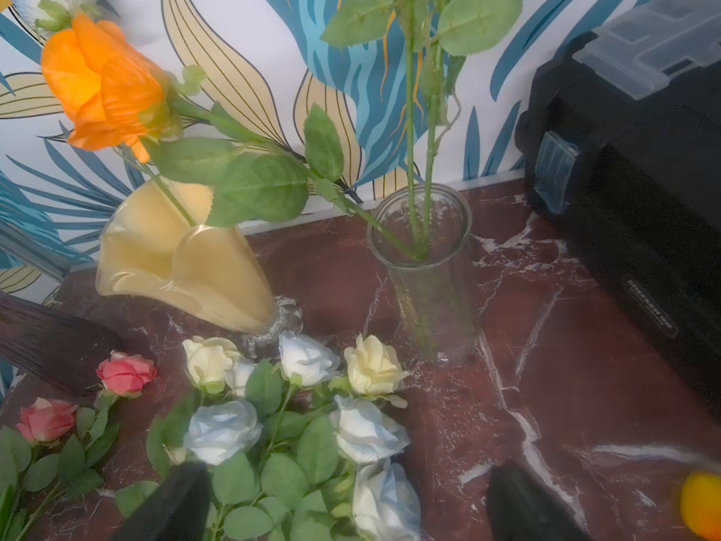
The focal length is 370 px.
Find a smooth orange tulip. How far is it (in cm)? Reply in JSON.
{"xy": [710, 505], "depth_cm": 27.6}
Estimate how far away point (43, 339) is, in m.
0.490
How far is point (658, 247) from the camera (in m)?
0.291
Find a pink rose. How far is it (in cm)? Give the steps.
Pixel: (125, 373)
Opposite edges: (110, 356), (142, 387)
Span in the image = √((142 - 110)² + (387 - 356)²) = 45 px
Physical span ≈ 5.9 cm
Distance = focal length × physical span / span in the image = 370 × 5.9 / 45 = 48.5 cm
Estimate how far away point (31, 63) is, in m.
0.460
